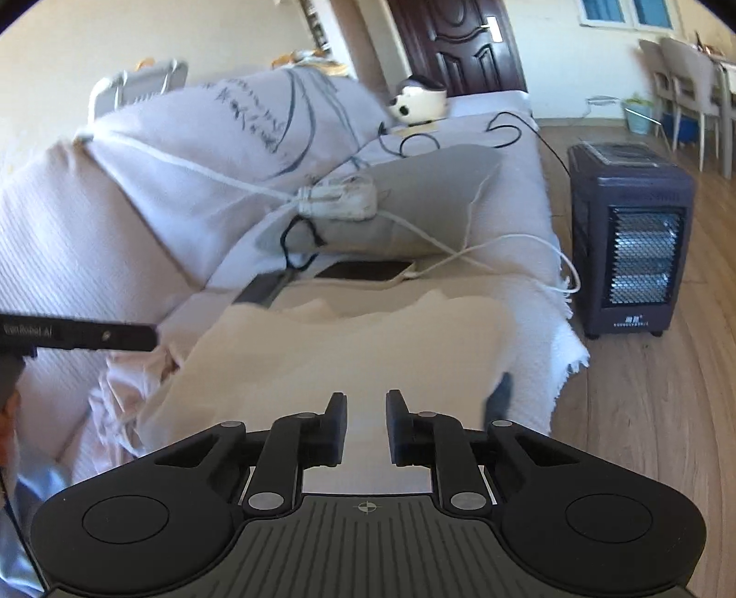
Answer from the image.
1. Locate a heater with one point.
(632, 237)
